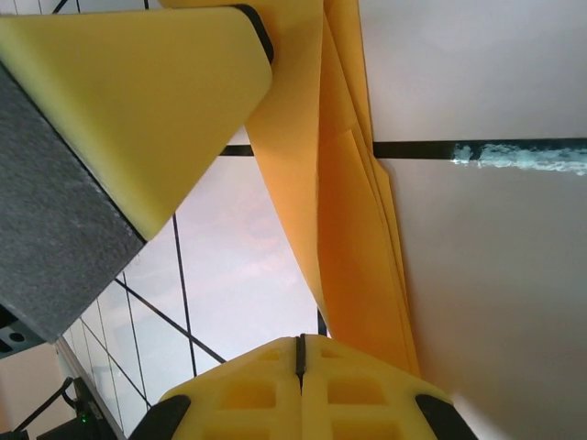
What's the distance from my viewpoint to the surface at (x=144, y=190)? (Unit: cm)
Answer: 6cm
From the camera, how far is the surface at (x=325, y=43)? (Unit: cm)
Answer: 9cm
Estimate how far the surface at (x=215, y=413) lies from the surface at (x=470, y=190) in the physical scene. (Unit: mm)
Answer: 64mm
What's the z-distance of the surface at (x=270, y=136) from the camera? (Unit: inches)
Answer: 4in
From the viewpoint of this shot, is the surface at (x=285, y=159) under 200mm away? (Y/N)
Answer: Y
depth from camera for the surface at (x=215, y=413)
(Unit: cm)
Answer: 6cm
